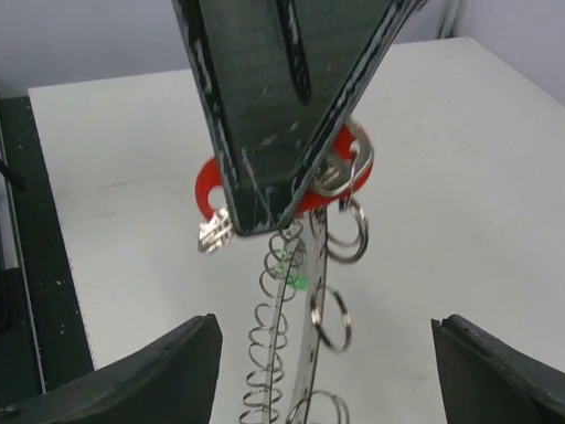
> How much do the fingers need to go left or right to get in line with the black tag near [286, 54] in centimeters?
left by 0.9 cm
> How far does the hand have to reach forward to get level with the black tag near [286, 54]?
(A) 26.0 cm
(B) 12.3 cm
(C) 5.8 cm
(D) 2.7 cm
(D)
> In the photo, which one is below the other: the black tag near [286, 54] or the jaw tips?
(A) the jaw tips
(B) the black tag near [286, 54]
(A)
